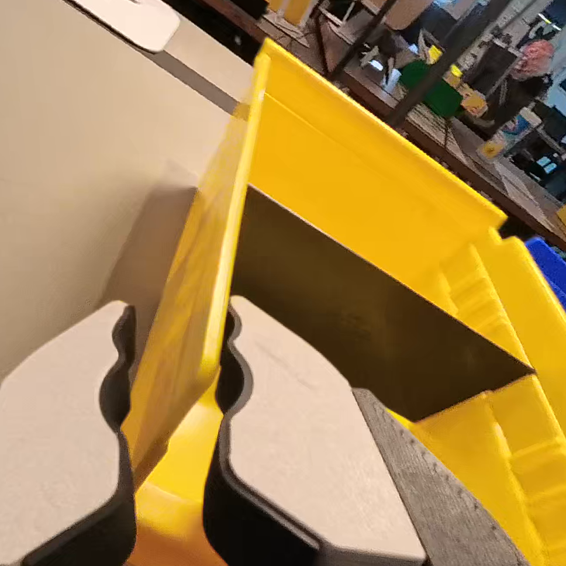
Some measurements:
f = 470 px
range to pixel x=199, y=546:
0.135 meters
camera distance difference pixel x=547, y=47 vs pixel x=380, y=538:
3.777 meters
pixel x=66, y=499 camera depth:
0.063 meters
